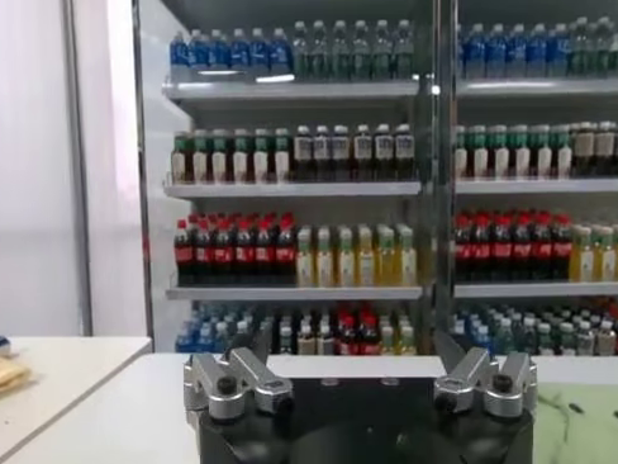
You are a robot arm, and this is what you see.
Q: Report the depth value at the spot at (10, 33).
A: 216.4 cm
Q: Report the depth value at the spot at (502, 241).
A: 143.6 cm
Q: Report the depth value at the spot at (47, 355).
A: 67.8 cm
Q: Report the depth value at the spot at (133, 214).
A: 229.3 cm
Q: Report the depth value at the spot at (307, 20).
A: 157.1 cm
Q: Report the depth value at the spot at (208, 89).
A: 149.2 cm
